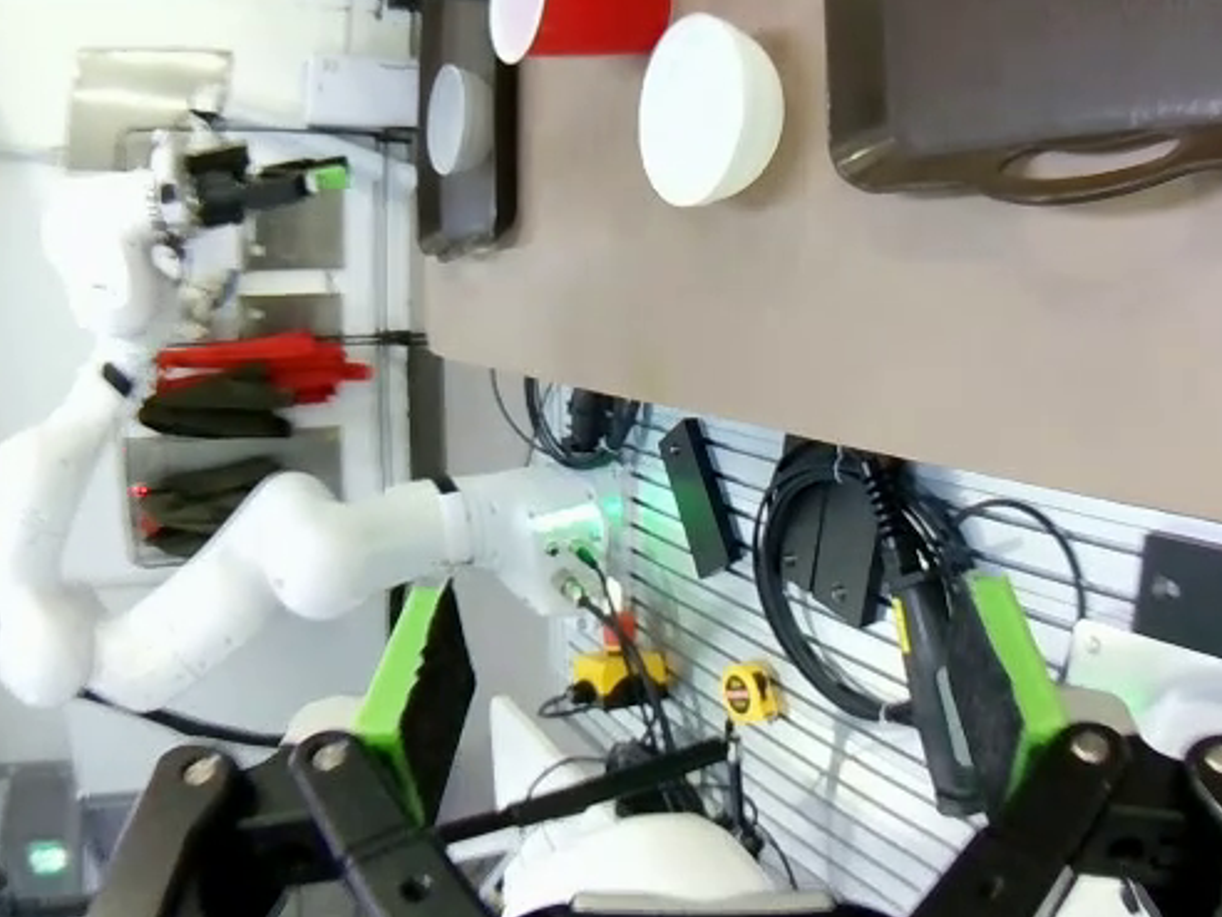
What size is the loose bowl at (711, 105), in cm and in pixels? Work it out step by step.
Physical size ≈ 10.7 cm
Edges: (711, 16), (711, 202)
Size in the image = 202 - 16 = 186 px
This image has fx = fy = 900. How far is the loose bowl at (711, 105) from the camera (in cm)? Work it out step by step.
Depth = focal length * physical size / size in the image = 900 * 10.7 / 186 = 51.8 cm
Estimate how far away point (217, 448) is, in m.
3.74
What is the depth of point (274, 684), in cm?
374.1
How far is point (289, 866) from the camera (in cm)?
9.6
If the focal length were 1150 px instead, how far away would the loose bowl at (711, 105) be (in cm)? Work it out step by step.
Depth = focal length * physical size / size in the image = 1150 * 10.7 / 186 = 66.2 cm
